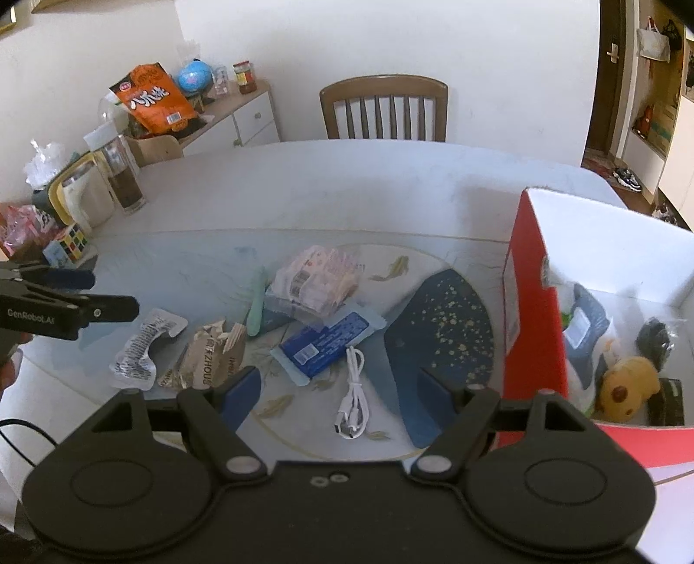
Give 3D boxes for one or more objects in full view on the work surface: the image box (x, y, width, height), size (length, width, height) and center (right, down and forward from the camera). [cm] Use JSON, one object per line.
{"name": "white USB cable", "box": [334, 346, 36, 93], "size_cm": [7.9, 2.2, 1.8], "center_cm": [0.8, 8.6, 24.9]}
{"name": "white plastic packet", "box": [265, 246, 98, 77], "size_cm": [10.0, 6.4, 4.4], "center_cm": [-2.2, 0.6, 31.0]}

